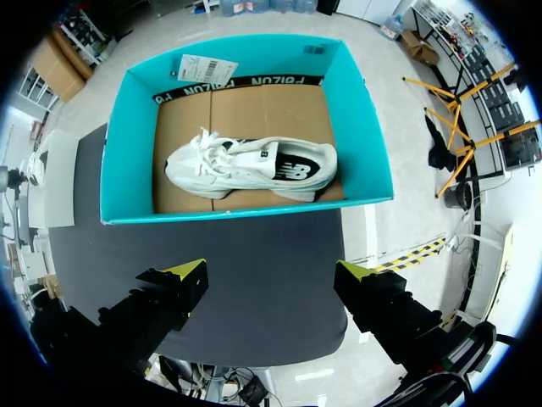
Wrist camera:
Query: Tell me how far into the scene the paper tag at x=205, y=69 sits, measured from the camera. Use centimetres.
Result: About 26.0 centimetres
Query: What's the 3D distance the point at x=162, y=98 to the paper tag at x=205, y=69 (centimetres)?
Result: About 14.4 centimetres
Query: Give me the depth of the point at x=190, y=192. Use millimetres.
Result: About 293 millimetres
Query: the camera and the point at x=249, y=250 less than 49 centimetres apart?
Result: Yes
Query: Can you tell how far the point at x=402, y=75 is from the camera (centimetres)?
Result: About 124.0 centimetres
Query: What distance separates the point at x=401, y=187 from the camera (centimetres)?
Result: About 115.2 centimetres
